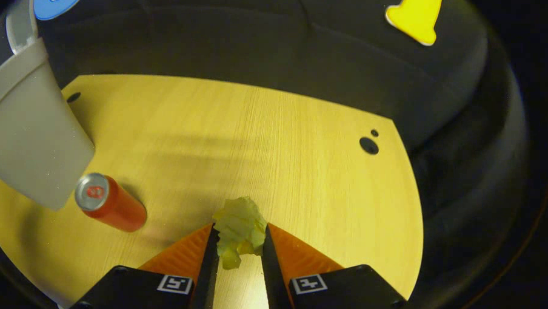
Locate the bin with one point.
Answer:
(23, 133)

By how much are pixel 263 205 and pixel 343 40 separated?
1.235 feet

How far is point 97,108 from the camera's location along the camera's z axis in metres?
0.321

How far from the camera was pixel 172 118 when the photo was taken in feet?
1.155

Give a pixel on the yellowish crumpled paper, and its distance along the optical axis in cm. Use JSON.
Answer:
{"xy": [240, 225], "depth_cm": 12.8}

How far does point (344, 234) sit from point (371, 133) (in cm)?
29.5

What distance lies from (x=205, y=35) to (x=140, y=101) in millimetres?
238

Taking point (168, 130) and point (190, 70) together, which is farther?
point (190, 70)

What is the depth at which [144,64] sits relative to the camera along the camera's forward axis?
36.1 cm

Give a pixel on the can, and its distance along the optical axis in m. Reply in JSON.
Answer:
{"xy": [111, 204], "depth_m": 0.134}

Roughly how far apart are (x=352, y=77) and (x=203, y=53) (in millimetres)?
343

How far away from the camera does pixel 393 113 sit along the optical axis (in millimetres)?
476

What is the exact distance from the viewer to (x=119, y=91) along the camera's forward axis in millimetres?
368

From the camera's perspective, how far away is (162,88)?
1.310 ft

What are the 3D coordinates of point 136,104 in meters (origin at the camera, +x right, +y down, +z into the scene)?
(-0.322, -0.139, 0.355)

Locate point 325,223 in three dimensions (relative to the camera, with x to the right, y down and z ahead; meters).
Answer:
(0.090, 0.127, 0.295)

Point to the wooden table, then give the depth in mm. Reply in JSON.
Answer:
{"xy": [266, 139], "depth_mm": 368}

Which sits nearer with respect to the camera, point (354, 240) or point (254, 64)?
point (354, 240)

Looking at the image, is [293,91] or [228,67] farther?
[293,91]

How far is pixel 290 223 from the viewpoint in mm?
284

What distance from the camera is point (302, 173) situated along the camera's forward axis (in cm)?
34.1
